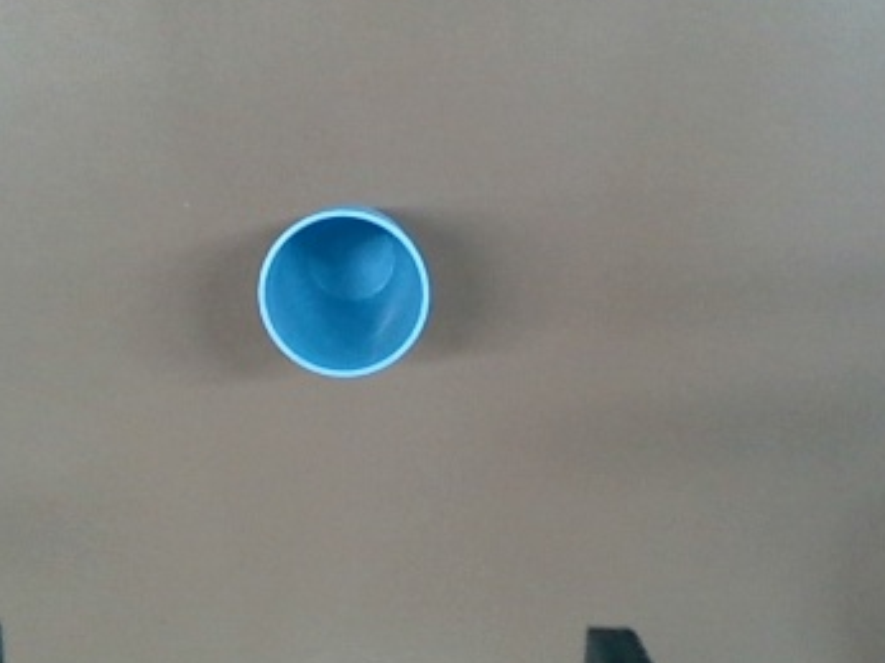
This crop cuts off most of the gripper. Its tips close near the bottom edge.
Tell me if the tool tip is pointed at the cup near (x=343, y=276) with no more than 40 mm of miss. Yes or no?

Yes

